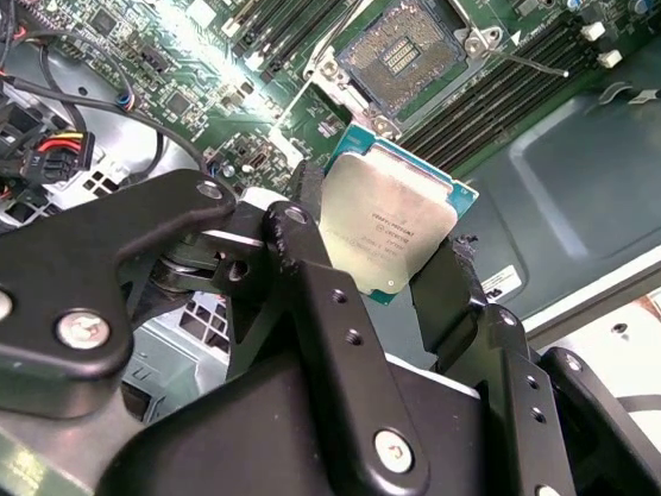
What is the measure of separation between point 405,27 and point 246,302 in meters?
0.215

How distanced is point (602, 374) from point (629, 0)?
261mm

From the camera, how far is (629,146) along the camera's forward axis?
23.2 centimetres

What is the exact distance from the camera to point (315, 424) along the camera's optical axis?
0.226 ft

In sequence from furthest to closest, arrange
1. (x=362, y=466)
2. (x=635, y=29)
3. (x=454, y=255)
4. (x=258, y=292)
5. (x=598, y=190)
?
1. (x=635, y=29)
2. (x=598, y=190)
3. (x=454, y=255)
4. (x=258, y=292)
5. (x=362, y=466)

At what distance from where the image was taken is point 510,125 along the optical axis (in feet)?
0.965

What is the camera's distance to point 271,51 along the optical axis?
274 millimetres

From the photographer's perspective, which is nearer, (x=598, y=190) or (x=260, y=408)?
(x=260, y=408)

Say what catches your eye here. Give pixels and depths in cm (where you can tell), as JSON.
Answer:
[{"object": "cpu", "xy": [385, 228], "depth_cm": 14.8}, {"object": "thin lever", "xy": [526, 63]}]

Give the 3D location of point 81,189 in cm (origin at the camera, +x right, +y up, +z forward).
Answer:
(-16.5, 3.9, 31.5)

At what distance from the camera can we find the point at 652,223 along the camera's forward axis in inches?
7.64

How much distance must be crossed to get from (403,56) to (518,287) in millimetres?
149

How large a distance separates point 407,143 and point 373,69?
0.052m

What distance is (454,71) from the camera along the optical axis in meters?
0.279

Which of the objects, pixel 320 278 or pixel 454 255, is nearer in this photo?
pixel 320 278

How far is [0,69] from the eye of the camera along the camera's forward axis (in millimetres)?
270

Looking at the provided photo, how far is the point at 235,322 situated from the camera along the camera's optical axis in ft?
0.374

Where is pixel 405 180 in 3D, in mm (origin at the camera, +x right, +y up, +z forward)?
(23, 20, 140)
